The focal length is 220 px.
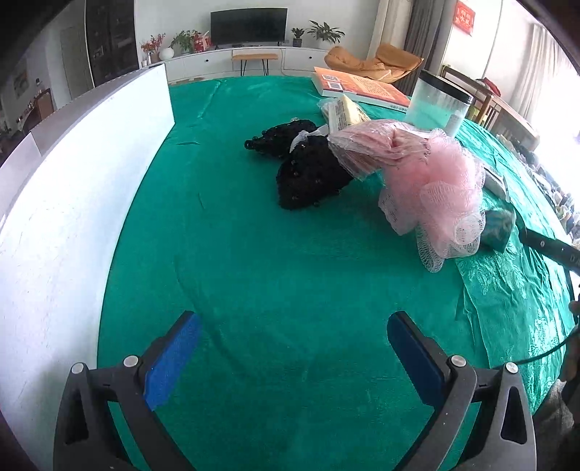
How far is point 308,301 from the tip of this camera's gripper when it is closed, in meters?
0.010

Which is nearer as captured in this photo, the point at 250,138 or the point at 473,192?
the point at 473,192

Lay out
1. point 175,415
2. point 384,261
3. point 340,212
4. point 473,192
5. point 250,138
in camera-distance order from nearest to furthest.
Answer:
point 175,415
point 473,192
point 384,261
point 340,212
point 250,138

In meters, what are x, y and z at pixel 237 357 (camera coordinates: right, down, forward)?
(-0.031, 0.060, 0.110)

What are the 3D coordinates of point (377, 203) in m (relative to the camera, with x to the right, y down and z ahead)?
(0.074, -0.040, 0.187)

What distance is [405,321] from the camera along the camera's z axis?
93 mm

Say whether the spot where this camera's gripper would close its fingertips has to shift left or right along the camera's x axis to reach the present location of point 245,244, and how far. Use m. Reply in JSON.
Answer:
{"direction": "left", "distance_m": 0.032}

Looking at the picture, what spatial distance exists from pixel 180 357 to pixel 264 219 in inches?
4.40

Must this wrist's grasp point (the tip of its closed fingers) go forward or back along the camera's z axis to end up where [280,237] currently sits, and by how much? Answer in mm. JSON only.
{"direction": "forward", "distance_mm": 26}

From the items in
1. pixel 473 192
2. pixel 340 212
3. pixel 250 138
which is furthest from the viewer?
pixel 250 138

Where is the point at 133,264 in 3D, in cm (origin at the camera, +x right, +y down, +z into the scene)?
(-11.7, 1.2, 13.3)

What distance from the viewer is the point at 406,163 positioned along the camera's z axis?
121 mm

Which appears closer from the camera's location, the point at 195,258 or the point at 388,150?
the point at 388,150

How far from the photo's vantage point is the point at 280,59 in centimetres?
185.1

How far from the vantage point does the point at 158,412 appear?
83 mm

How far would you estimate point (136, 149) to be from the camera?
0.162 m

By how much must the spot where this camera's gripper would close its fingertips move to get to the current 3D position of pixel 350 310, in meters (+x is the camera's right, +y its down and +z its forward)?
(0.035, 0.004, 0.000)

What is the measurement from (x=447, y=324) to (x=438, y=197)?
0.298 feet

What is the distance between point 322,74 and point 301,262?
42.8 cm

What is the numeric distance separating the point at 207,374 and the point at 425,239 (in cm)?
17.3

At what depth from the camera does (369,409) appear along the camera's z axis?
3.81 inches

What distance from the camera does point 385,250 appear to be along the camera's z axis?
0.159 m

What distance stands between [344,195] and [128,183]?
19.7 cm

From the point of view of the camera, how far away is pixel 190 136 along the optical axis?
0.757 ft

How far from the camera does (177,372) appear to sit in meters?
0.078

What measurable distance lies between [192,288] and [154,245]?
5.0 centimetres

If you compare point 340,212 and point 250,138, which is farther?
point 250,138
